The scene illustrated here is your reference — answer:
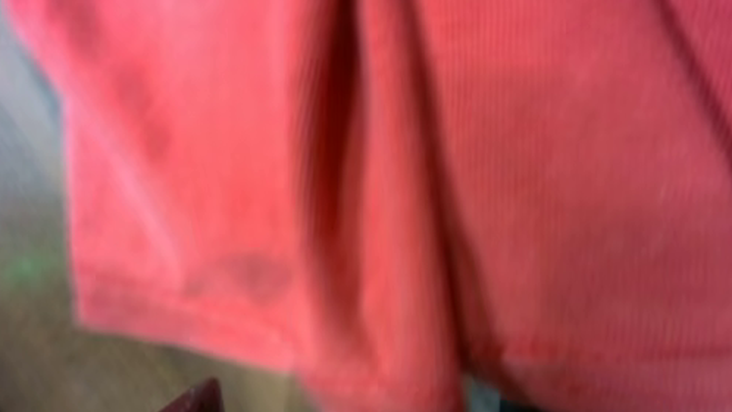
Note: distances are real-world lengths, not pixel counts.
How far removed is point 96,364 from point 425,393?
0.347 ft

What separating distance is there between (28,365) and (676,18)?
191mm

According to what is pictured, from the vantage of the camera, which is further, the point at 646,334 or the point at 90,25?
the point at 90,25

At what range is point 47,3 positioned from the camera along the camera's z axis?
12.2cm

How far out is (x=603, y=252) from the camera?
0.08 meters

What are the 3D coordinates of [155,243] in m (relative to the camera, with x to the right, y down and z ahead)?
(-0.053, 0.010, 0.120)

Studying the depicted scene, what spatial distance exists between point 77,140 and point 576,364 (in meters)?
0.13

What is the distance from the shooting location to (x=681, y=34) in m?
0.08

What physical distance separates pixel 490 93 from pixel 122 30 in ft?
0.30

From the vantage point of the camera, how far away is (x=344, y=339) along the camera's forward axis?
0.09 metres

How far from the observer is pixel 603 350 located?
0.08 meters

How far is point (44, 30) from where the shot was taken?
12.3 cm

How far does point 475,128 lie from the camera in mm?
82

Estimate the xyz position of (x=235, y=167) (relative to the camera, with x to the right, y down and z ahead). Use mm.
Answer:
(-29, -9, 109)

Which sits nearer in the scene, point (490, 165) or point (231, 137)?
point (490, 165)

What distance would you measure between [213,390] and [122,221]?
0.193ft

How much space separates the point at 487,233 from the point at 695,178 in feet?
0.11

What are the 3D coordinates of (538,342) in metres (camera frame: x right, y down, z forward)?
(0.030, 0.023, 0.080)

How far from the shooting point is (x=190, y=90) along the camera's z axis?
0.369ft

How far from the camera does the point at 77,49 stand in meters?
0.12

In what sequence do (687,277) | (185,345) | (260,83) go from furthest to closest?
(185,345) → (260,83) → (687,277)

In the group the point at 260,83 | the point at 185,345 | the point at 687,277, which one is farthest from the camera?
the point at 185,345

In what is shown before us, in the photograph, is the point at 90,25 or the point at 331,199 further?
the point at 90,25
